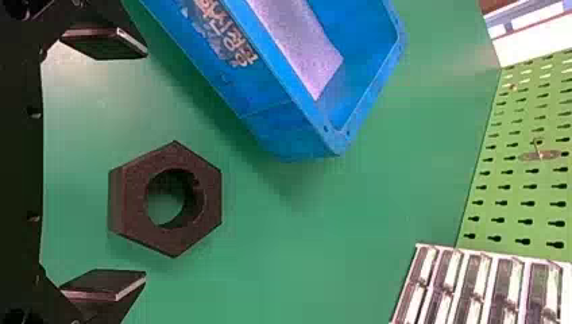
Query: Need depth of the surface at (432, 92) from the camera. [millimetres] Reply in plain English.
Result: The surface at (432, 92) lies at roughly 681 millimetres from the camera.
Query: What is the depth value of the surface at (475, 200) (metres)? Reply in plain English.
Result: The distance from the camera to the surface at (475, 200) is 0.735 metres.
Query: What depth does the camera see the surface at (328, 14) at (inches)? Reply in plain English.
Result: The range from the camera to the surface at (328, 14) is 16.4 inches.
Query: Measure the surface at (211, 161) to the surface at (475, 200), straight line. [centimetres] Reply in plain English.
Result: The vector from the surface at (211, 161) to the surface at (475, 200) has a length of 70.7 centimetres.
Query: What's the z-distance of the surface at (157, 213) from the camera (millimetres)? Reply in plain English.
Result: Looking through the camera, the surface at (157, 213) is about 276 millimetres away.
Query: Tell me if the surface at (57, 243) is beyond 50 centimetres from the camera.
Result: no
